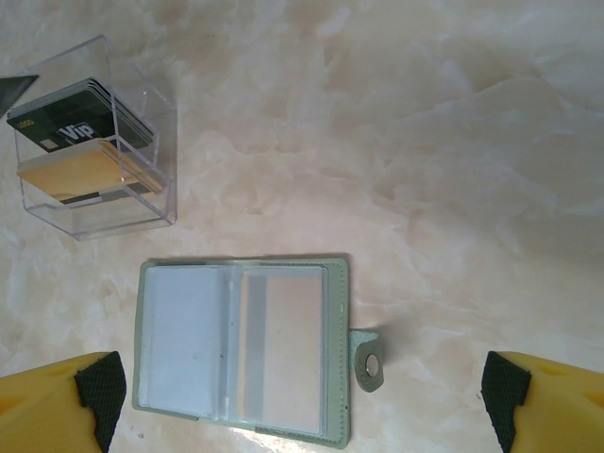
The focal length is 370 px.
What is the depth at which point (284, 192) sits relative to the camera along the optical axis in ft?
0.79

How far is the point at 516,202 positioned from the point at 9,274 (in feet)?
1.37

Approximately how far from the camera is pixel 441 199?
203mm

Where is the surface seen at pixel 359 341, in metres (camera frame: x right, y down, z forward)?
(0.032, 0.062, 0.206)

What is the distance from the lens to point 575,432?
0.06 meters

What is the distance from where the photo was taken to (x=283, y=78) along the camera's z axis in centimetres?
25.4

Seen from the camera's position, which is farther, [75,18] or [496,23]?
[75,18]

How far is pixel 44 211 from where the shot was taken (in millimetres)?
334

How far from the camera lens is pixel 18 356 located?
0.32 meters

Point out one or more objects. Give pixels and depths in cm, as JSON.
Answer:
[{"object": "holder", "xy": [241, 344], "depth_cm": 23.2}, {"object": "cards", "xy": [71, 123], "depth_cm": 25.4}]

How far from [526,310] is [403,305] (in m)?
0.06

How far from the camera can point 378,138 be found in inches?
8.71

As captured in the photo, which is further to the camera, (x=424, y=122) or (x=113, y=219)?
(x=113, y=219)

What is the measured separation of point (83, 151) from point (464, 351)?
25.7cm

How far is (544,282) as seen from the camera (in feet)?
0.58

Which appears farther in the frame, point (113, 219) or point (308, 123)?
point (113, 219)

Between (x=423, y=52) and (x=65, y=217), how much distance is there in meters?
0.31

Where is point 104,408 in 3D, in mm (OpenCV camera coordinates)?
(-46, 41, 85)
